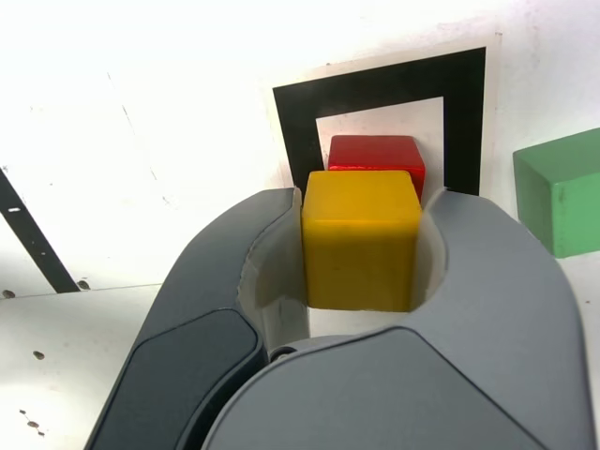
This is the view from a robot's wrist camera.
Question: From where this photo was taken, how far away is the green cube @ [562, 193]?
Answer: 150 mm

Question: Determine the distance from the yellow cube @ [361, 244] to the thin black strip @ [32, 238].
Answer: 232 mm

Question: Depth reading at the surface at [274, 122]?
Answer: 186 mm

Question: what is distance of the thin black strip @ [32, 238] to the camera
Answer: 240 mm

Question: How much distance lies between the red cube @ [374, 154] and the green cube @ [562, 193], point to point?
Answer: 78 mm

Question: From where this photo was taken, how far away is the red cube @ [374, 154]?
Answer: 163 mm

